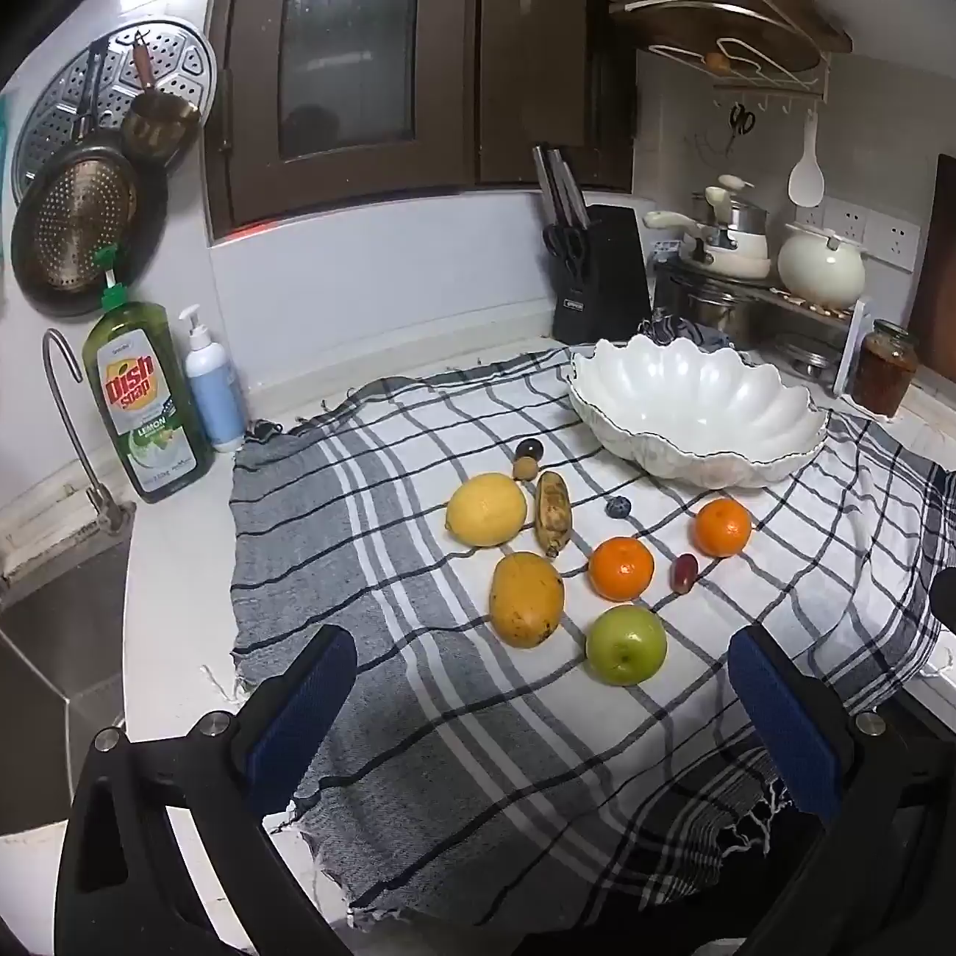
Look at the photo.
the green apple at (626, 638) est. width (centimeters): 4.7
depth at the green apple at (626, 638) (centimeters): 24.4
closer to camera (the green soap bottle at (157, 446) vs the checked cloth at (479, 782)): checked cloth
